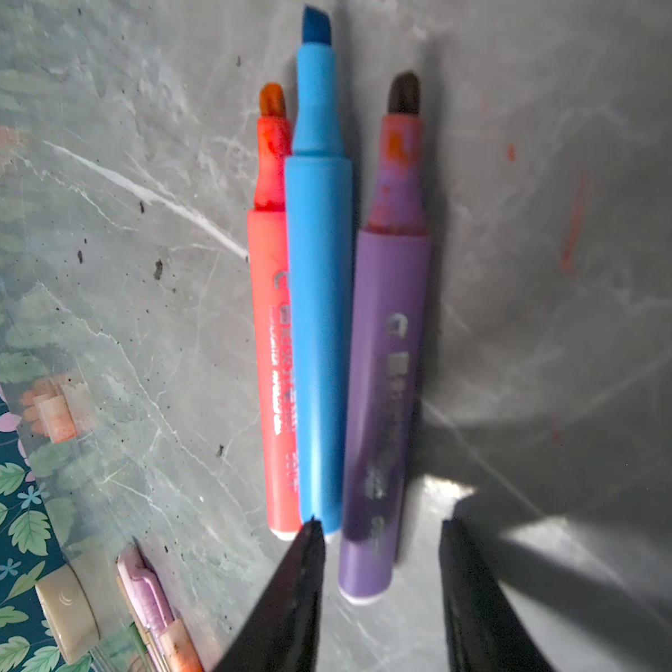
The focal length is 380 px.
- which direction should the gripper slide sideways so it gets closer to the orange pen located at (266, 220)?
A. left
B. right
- A
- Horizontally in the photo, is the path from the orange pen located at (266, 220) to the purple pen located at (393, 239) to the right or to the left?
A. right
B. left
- A
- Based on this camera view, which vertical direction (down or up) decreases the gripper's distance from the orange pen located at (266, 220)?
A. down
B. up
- B
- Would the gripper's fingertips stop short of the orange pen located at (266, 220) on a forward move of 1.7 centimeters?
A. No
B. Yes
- B
